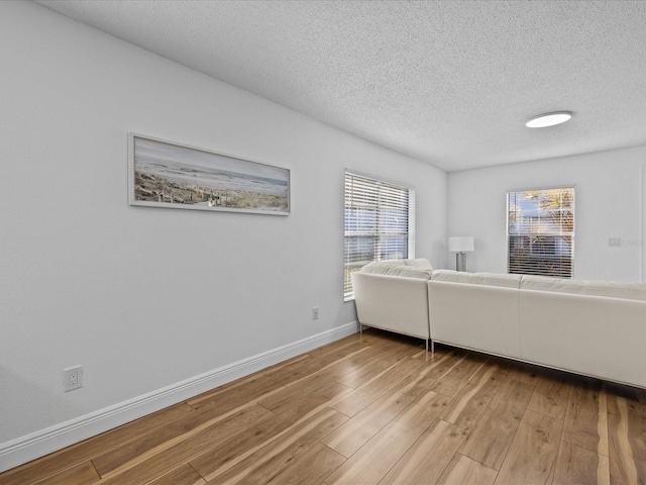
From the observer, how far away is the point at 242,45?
6.91 feet

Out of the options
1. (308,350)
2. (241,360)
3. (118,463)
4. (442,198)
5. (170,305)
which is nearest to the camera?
(118,463)

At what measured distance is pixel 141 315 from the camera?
215cm

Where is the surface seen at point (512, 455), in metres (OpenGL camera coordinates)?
(1.04, -1.16, -1.73)

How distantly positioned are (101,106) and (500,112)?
3410 mm

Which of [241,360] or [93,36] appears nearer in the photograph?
[93,36]

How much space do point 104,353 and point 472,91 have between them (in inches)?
134

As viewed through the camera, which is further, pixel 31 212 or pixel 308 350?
pixel 308 350

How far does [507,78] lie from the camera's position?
8.16 ft

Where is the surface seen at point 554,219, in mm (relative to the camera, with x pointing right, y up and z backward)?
(3720, 365, -5062)

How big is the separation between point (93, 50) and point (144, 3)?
490mm

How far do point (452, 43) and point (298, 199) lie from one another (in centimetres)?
180

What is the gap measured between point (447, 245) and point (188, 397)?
5209mm

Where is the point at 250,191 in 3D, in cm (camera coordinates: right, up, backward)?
(-63, 44, -274)

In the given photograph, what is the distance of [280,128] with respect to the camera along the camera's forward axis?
302 cm

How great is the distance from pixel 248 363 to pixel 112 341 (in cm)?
111

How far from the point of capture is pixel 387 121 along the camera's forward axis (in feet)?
11.3

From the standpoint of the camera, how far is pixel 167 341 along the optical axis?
2.27 m

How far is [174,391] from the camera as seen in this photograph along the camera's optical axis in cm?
229

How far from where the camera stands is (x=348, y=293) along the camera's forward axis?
3961mm

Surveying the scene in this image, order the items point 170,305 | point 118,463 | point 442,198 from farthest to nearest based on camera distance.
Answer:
point 442,198
point 170,305
point 118,463

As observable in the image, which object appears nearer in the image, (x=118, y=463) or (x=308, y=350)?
(x=118, y=463)

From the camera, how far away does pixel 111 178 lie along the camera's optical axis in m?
2.01
